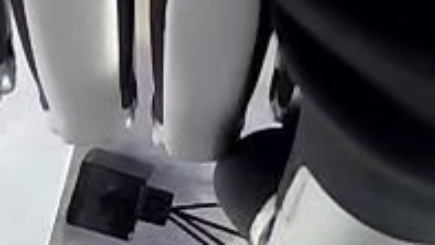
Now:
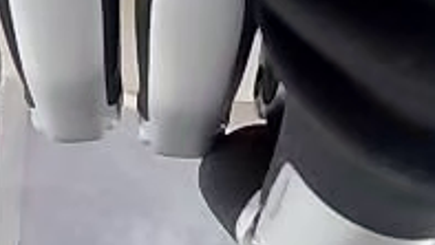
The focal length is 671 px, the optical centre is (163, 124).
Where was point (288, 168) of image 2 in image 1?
on the gripper
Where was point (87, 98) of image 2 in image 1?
moved
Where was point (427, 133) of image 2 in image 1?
on the gripper
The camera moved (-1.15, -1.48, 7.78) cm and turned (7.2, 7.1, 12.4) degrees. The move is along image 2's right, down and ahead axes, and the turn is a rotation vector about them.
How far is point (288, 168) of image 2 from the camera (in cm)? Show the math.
In image 1: it moves with the camera, so can't triangulate
Depth by eye: about 9.6 cm
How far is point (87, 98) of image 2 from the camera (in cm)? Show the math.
In image 1: it moved, so can't triangulate
Depth by eye: about 11.6 cm
